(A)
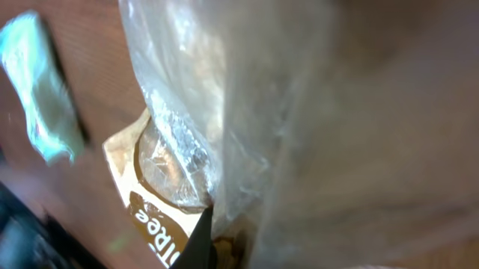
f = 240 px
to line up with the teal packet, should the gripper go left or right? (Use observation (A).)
left
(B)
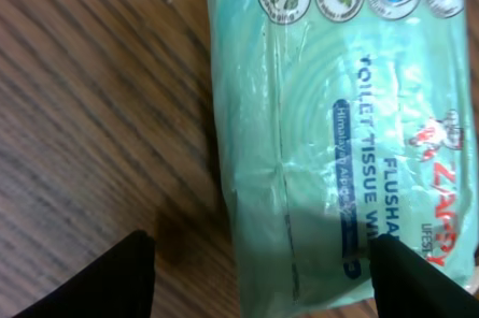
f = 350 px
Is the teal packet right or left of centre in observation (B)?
right
